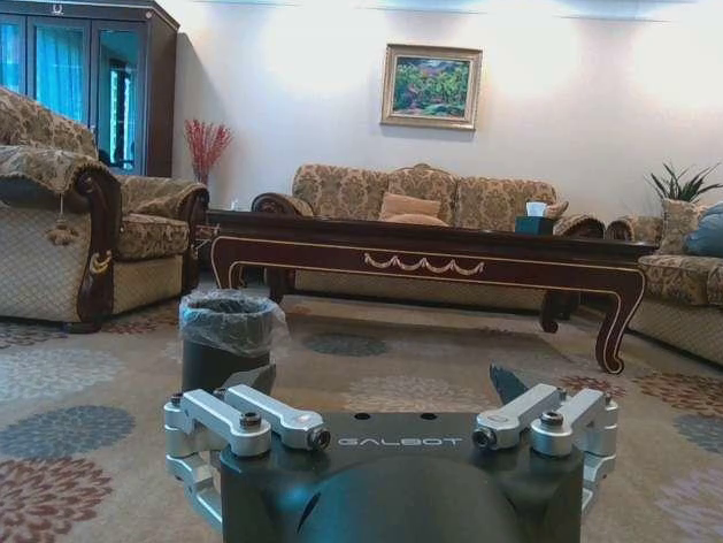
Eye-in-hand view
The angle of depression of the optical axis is 6 deg.
